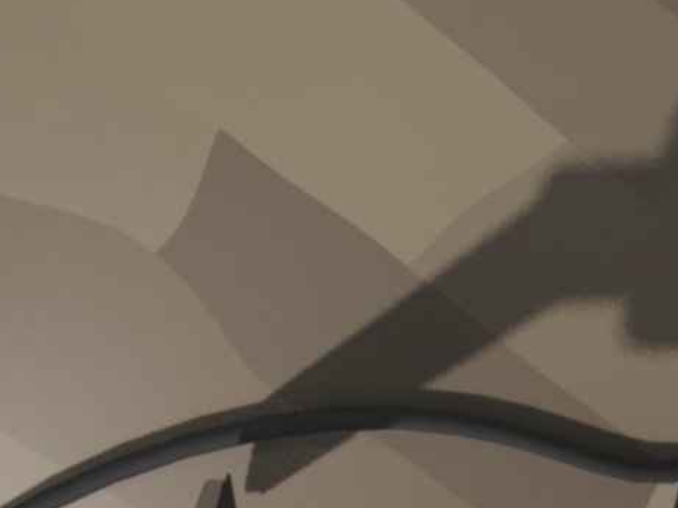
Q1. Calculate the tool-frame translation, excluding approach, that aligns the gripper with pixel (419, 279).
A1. The lateral and vertical move bringing the gripper in line with pixel (419, 279) is 6 mm left and 33 mm up.

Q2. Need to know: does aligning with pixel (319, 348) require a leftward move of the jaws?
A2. Yes

